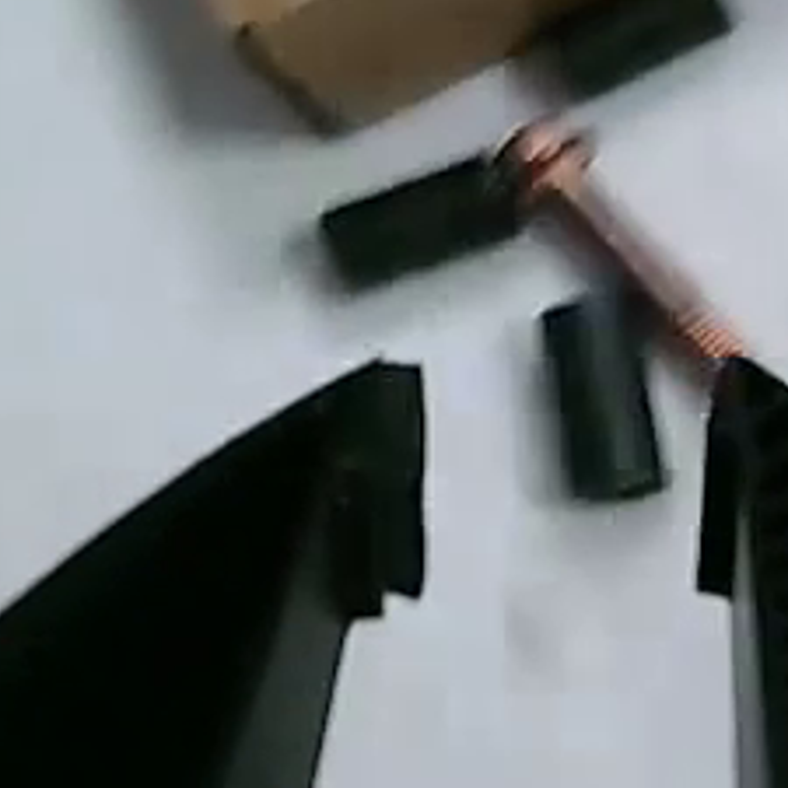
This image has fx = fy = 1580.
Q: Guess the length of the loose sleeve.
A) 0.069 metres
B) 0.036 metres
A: B) 0.036 metres
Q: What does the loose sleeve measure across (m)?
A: 0.017 metres
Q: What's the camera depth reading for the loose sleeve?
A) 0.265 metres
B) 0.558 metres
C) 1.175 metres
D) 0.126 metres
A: A) 0.265 metres
